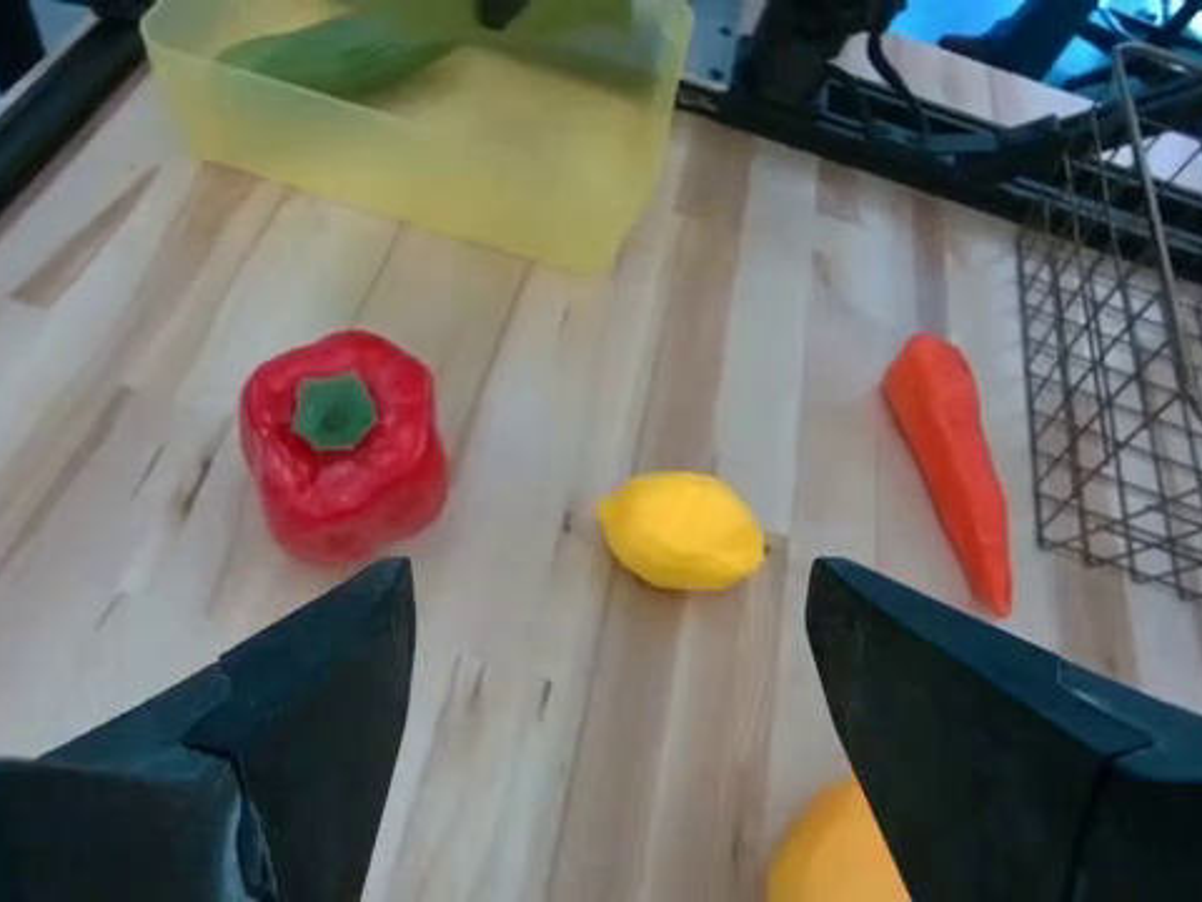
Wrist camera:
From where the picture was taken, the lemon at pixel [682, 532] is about 32 centimeters away.
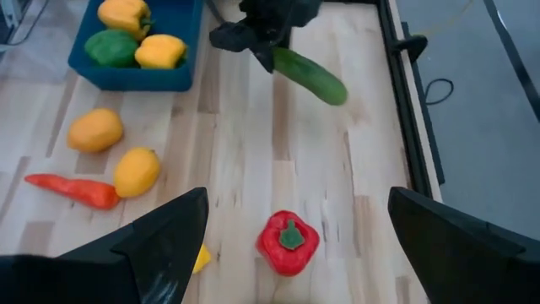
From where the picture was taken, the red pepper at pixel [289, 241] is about 33 centimeters away.
